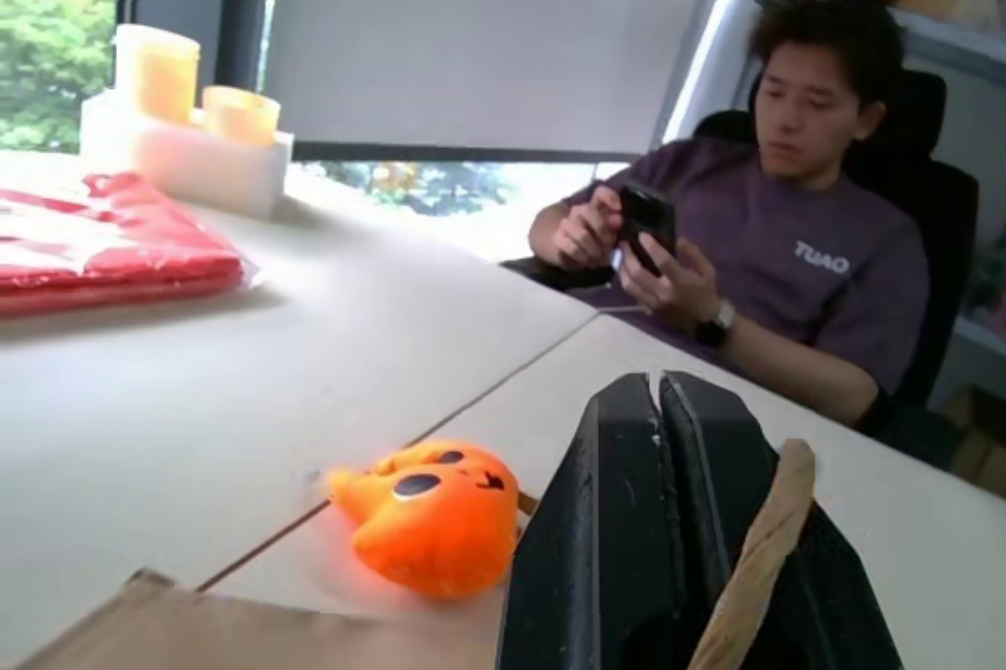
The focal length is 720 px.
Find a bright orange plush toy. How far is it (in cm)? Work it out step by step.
Pixel: (433, 507)
Opposite edges: (354, 548), (517, 496)
Apparent size = √((517 − 354)² + (548 − 496)²) = 171 px
Actual size ≈ 7.3 cm
Depth = focal length × actual size / apparent size = 720 × 7.3 / 171 = 30.7 cm
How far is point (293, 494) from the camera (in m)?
0.33
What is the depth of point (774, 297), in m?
1.05
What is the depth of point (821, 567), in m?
0.06
